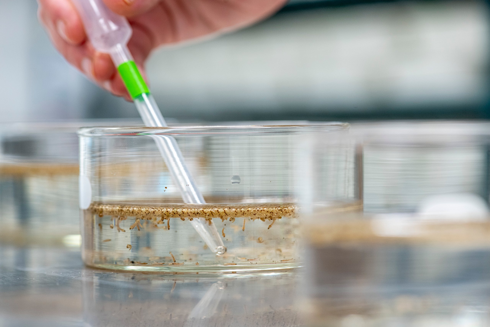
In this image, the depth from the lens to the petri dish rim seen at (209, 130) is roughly 9.6 in.
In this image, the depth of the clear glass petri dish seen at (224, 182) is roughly 9.8 in.
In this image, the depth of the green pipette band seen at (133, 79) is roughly 11.2 in.
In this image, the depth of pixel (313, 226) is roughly 7.6 in.
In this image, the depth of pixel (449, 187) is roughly 7.5 in.
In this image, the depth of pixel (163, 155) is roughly 9.7 in.
